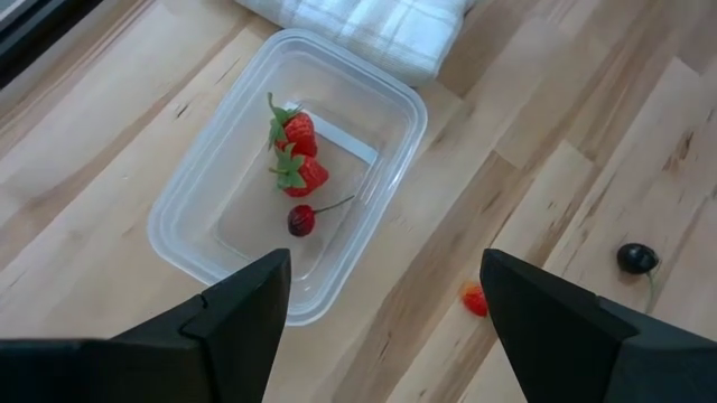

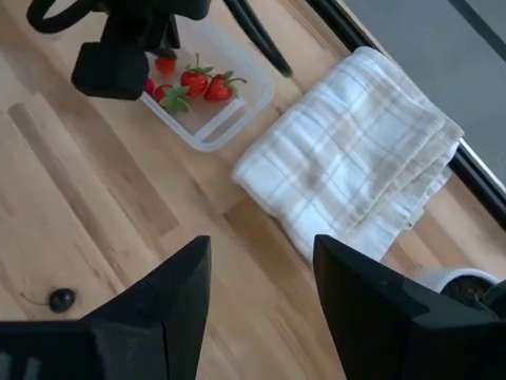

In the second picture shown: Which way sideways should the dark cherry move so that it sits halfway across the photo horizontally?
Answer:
Right
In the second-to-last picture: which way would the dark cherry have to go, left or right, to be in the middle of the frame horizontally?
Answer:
Left
